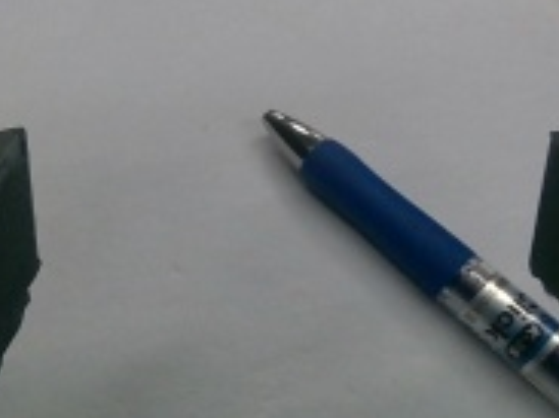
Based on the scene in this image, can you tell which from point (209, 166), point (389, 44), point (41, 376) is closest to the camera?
point (41, 376)

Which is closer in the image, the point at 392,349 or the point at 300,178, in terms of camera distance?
the point at 392,349

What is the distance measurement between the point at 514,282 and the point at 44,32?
0.432ft

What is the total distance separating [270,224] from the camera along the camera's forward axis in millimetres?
145

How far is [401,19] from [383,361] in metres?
0.100

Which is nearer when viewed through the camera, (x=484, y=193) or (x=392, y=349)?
(x=392, y=349)

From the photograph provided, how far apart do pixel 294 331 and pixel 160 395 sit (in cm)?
2.8

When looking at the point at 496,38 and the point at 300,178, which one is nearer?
the point at 300,178

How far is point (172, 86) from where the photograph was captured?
165 millimetres

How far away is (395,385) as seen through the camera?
5.03 inches

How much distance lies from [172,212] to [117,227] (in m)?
0.012

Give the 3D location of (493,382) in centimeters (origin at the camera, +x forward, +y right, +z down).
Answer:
(13.0, 3.9, 3.2)

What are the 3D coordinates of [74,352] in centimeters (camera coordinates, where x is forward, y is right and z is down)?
(12.5, -3.9, 2.7)

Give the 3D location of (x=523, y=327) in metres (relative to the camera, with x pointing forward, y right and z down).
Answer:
(0.127, 0.044, 0.021)

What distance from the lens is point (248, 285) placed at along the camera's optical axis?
13.6 cm

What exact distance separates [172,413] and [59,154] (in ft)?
0.216

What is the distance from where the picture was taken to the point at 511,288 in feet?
0.432

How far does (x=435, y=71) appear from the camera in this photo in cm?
17.5

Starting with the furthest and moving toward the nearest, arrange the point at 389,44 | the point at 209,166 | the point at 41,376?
the point at 389,44 → the point at 209,166 → the point at 41,376

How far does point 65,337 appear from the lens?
12.7 cm

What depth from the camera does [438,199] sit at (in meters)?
0.152

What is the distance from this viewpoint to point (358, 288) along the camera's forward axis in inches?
5.45

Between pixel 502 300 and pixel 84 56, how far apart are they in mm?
116
